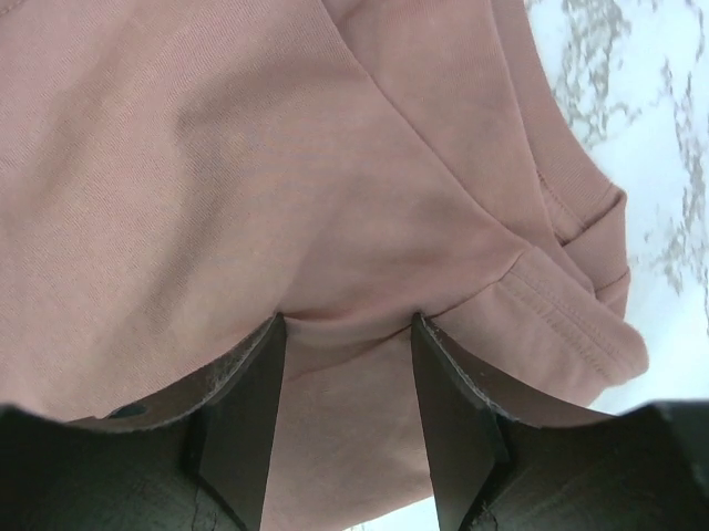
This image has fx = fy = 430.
The distance from the fingertips to the cloth at (346,166) is 5.6 centimeters.
